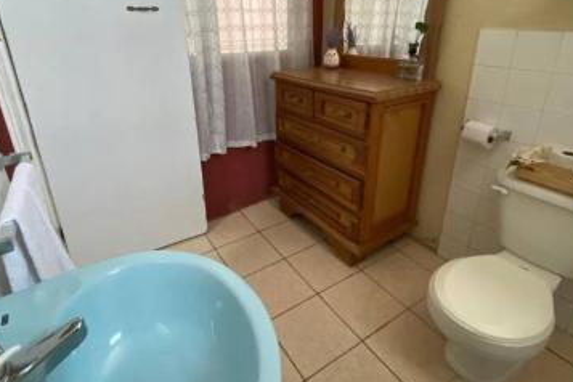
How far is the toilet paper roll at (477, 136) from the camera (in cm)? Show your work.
Edge pixels: (461, 131), (493, 142)
True size: about 14.9 cm
Size in the image = sqrt((493 - 461)^2 + (142 - 131)^2) = 34 px
Focal length: about 340 px
Depth = focal length * true size / size in the image = 340 * 14.9 / 34 = 149.0 cm
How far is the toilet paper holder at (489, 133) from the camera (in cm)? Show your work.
Edge pixels: (462, 126), (509, 140)
True size: about 20.9 cm
Size in the image = sqrt((509 - 462)^2 + (140 - 126)^2) = 49 px
Depth = focal length * true size / size in the image = 340 * 20.9 / 49 = 145.0 cm
